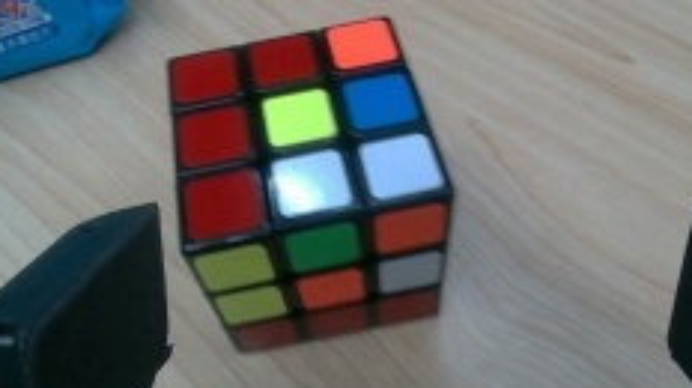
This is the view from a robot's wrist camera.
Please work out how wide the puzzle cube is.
53 millimeters.
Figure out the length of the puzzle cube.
75 millimeters.
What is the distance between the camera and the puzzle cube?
132 millimeters.
